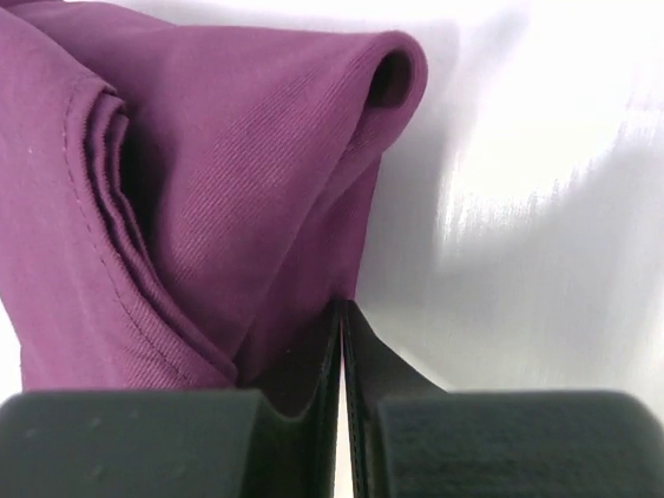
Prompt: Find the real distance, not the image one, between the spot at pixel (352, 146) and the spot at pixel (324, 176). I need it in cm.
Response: I get 1.5 cm.

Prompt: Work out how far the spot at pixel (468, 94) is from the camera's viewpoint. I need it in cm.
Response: 10.4 cm, roughly.

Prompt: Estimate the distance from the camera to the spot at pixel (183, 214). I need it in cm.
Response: Depth: 8.1 cm.

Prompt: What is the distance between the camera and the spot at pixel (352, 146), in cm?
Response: Depth: 9.8 cm.

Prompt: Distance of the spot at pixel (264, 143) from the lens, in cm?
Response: Estimated at 7.9 cm.

